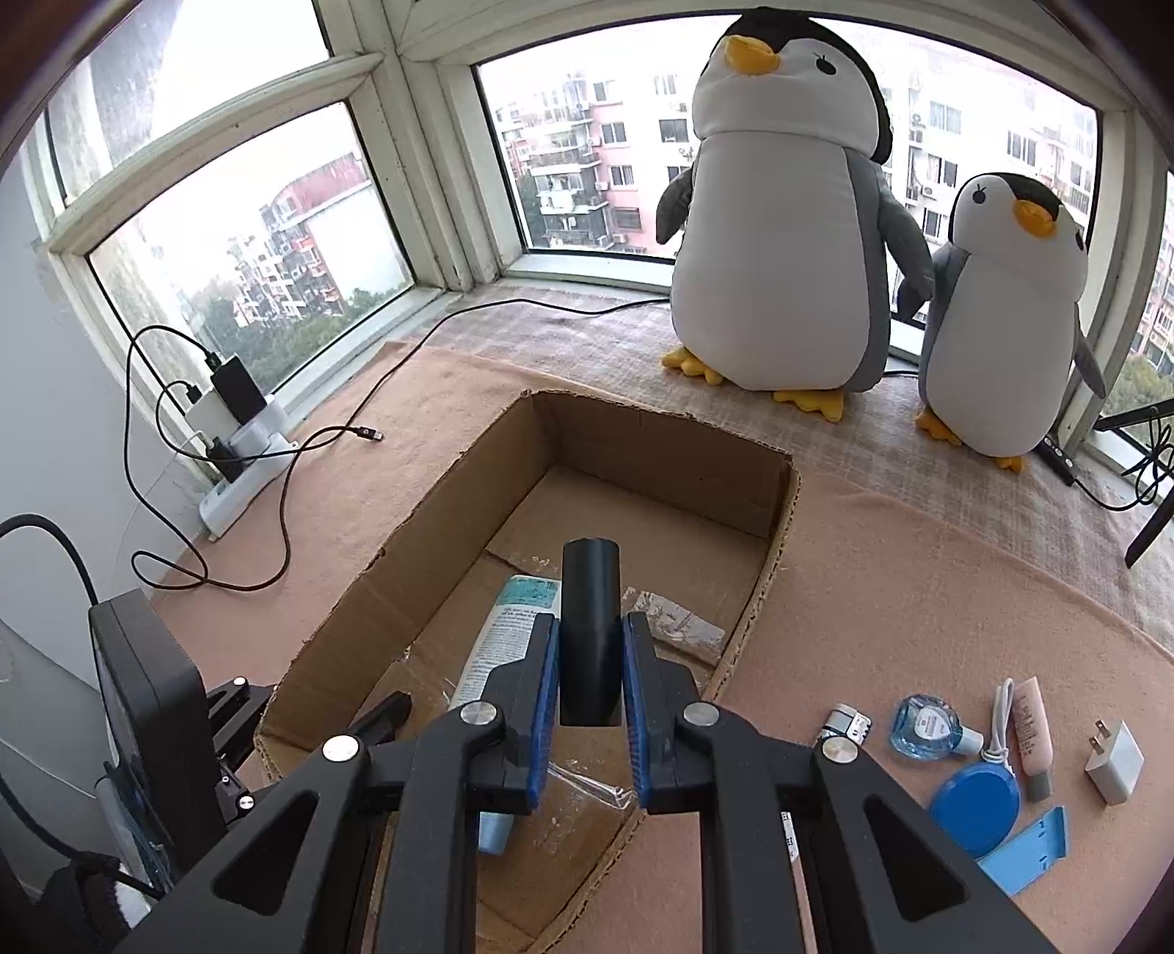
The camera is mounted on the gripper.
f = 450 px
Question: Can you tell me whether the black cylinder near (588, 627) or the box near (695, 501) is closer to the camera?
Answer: black cylinder

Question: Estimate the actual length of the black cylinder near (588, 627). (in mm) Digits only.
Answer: 51

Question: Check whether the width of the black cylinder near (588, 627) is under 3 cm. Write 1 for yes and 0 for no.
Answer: 1

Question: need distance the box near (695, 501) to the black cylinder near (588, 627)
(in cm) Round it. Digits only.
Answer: 16

